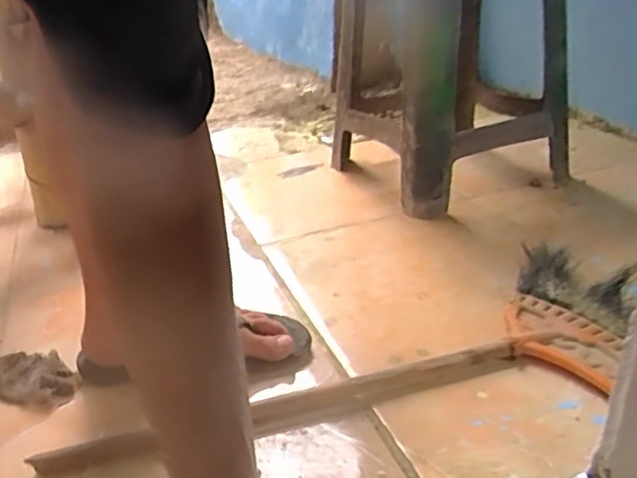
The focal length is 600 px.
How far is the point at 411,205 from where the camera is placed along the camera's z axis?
1059 mm

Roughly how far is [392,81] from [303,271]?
0.917 meters

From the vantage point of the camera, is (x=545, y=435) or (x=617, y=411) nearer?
(x=617, y=411)

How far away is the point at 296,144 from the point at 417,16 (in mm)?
590

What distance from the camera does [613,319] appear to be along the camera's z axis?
77.5 cm

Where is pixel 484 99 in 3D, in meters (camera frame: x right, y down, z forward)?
(0.329, -0.282, 1.287)

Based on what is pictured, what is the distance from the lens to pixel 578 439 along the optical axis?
24.89 inches

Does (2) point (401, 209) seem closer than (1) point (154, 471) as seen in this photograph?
No

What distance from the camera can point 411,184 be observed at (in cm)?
104.1

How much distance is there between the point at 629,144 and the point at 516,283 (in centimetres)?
57.2

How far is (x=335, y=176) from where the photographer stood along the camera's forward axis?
1275mm

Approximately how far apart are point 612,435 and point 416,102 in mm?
670

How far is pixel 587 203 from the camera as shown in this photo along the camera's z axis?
3.576 feet

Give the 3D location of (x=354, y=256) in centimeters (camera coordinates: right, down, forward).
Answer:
(5.2, 2.8, 97.7)

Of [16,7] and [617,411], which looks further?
[16,7]

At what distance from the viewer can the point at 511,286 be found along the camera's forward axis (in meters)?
0.858

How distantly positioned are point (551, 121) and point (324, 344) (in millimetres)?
612

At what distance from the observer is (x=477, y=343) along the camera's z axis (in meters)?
0.734

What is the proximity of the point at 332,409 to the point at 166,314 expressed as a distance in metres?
0.397

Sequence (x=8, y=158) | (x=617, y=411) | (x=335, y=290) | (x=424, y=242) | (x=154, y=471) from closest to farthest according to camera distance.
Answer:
1. (x=617, y=411)
2. (x=154, y=471)
3. (x=335, y=290)
4. (x=424, y=242)
5. (x=8, y=158)

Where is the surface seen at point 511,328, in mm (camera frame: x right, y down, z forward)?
(232, 110, 776)

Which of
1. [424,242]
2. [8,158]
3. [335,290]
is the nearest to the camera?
[335,290]

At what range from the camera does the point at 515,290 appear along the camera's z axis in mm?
851
